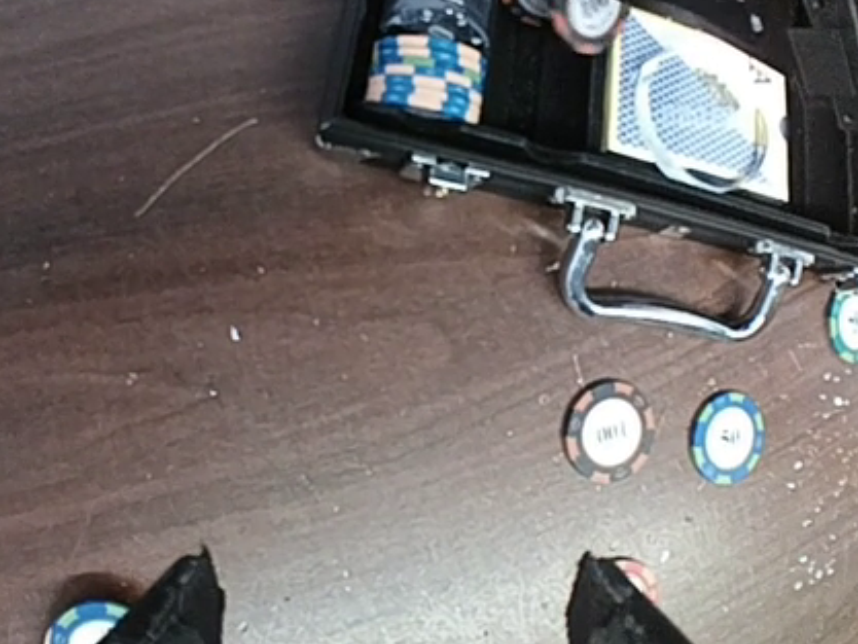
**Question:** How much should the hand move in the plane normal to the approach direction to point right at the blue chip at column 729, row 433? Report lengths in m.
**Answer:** Move the gripper 0.143 meters right and 0.099 meters down.

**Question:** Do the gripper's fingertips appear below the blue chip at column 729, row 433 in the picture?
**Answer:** Yes.

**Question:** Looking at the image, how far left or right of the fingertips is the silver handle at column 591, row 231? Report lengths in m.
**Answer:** Close to 0.070 meters right.

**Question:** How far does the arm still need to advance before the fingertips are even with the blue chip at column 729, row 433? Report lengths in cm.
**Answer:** Close to 14.5 centimeters.

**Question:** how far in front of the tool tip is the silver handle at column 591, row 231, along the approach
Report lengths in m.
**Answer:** That'd be 0.158 meters.

